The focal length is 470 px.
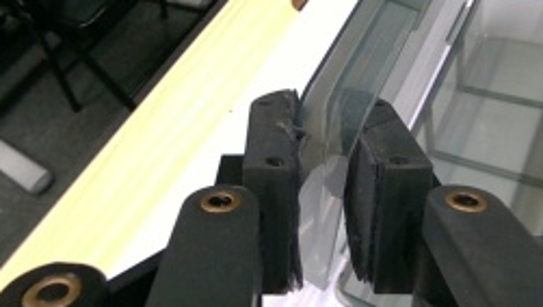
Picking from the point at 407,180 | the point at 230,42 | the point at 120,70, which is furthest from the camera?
the point at 120,70

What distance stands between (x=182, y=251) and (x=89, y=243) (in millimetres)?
287

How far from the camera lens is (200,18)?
153.9 centimetres

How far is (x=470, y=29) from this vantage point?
0.26m

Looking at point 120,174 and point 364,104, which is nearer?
point 364,104

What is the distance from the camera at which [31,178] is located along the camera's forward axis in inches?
50.97

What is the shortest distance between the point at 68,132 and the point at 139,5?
1.877 feet

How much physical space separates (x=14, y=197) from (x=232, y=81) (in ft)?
3.85

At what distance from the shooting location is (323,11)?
34.9 cm

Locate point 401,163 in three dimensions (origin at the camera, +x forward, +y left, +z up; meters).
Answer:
(0.084, -0.023, -0.002)

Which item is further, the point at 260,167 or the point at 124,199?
the point at 124,199

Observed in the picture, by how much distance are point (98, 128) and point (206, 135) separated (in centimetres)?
112.7

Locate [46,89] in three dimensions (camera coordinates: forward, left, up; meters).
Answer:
(1.555, 0.738, 0.211)

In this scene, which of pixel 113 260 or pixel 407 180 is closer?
pixel 407 180

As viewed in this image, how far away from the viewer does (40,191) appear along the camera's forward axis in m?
1.29

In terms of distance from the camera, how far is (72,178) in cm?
129.4

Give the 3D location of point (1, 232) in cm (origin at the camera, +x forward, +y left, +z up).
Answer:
(126.1, 70.8, -20.6)

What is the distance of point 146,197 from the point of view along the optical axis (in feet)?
1.09

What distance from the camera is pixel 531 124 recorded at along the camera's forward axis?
0.808 feet

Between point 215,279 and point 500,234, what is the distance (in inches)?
1.60

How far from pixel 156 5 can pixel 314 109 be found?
1696 mm

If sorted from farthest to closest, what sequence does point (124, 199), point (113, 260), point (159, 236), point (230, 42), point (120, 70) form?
point (120, 70) > point (230, 42) > point (124, 199) > point (113, 260) > point (159, 236)

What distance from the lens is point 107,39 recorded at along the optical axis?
163.1 centimetres
